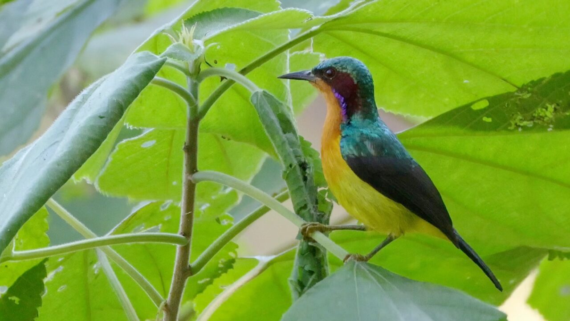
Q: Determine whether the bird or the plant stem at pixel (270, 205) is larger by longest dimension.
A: the bird
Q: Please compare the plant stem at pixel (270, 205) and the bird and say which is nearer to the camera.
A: the plant stem
